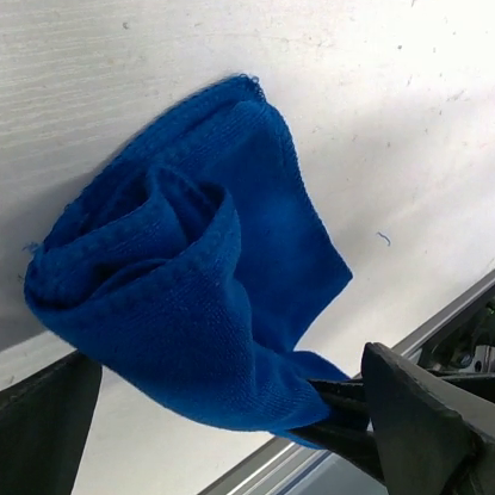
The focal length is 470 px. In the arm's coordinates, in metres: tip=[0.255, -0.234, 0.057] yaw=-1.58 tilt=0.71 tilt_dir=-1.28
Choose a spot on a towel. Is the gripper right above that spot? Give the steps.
Towel: pixel (191, 257)
Where the gripper would land: (155, 276)
Error right in the picture ~ -0.010 m (as if seen from straight overhead; perspective puts the point's pixel right of the landing spot)
Error up in the picture ~ 0.039 m
Picture right, in the arm's axes = (cos(yaw), sin(yaw)) = (cos(-1.58), sin(-1.58)) = (-0.009, -1.000)
Picture up, in the arm's axes = (-sin(yaw), cos(yaw)) = (1.000, -0.009)
Move = error right * picture right + error up * picture up = -0.010 * (-0.009, -1.000) + 0.039 * (1.000, -0.009) = (0.039, 0.010) m
Target = tip + move = (0.255, -0.234) + (0.039, 0.010) = (0.294, -0.224) m
Length of the move = sqrt(0.039**2 + 0.010**2) = 0.040 m
Lined up (within 0.02 m)? 0.040 >= 0.02, so no
